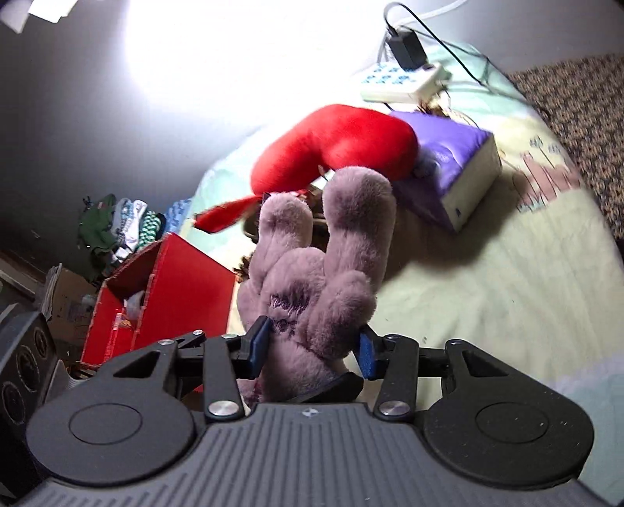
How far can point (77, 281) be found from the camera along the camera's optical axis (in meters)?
1.09

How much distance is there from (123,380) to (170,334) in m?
0.28

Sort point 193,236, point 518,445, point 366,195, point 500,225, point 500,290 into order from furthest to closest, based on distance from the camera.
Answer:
point 193,236 > point 500,225 > point 500,290 > point 366,195 > point 518,445

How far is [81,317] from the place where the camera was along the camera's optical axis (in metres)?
1.06

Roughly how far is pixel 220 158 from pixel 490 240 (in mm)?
735

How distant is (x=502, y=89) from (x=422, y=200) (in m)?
0.26

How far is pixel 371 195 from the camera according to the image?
0.12 meters

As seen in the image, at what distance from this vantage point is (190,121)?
667 millimetres

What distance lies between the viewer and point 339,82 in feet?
1.85

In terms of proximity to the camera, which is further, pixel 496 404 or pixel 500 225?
pixel 500 225

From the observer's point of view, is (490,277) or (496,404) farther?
(490,277)

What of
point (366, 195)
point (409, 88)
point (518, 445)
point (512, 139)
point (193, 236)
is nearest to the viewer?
point (518, 445)

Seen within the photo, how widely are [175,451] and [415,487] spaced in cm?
4.4

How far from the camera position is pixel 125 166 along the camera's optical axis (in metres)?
0.80

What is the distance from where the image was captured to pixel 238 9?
42.2 cm

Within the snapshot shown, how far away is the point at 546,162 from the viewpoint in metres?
0.23

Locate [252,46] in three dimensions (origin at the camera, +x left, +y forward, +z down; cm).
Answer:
(12.8, 50.0, -44.6)

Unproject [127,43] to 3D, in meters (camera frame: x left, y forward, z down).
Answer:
(0.444, 0.450, -0.506)

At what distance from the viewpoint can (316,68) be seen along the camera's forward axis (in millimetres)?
543

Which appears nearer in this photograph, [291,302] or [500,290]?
[291,302]

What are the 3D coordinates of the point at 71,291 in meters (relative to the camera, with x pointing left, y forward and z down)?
(1.183, 1.058, 0.184)

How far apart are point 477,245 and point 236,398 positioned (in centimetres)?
25.4

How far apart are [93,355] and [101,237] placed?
0.32 m
